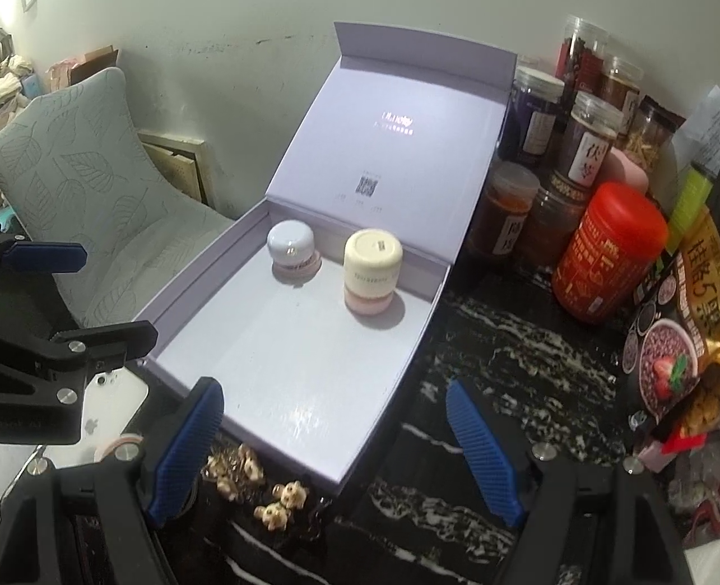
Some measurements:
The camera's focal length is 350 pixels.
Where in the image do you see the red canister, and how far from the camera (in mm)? column 609, row 252, 296mm
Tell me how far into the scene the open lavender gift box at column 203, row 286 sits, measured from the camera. Approx. 342mm.
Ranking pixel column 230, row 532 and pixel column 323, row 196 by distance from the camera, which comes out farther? Pixel column 323, row 196.
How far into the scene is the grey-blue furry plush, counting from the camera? Not in view.
